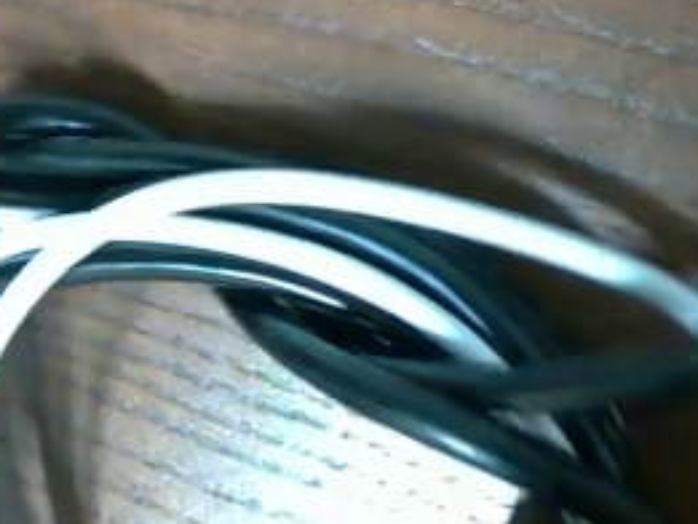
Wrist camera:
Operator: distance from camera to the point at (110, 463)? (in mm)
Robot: 119 millimetres
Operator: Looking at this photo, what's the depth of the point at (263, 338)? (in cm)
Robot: 10.0 centimetres
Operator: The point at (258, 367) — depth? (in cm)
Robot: 10.7 centimetres
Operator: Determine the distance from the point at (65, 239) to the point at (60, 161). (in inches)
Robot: 0.4 inches
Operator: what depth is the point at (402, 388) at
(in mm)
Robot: 89 millimetres
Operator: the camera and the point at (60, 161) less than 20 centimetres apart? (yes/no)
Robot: yes
